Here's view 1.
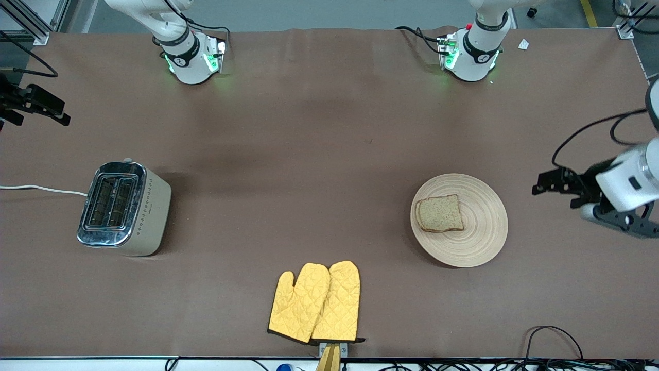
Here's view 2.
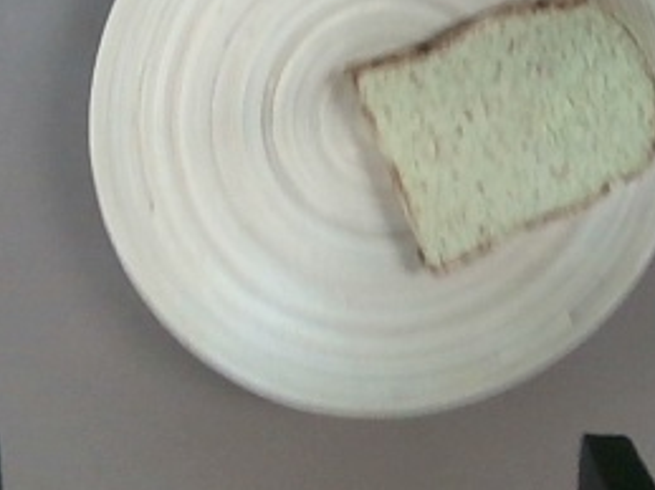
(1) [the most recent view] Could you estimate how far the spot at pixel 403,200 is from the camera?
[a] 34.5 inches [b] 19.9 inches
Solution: b
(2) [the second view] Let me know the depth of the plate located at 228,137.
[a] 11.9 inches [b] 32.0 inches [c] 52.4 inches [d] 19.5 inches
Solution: d
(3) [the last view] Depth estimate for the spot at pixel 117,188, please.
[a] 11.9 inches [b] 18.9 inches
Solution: b
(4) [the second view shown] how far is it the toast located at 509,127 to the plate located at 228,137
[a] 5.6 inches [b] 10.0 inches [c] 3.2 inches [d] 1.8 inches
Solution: a
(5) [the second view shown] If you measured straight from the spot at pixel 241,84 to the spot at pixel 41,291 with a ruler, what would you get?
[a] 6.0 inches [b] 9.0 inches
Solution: a
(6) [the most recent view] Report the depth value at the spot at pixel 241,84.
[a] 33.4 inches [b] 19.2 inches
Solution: b
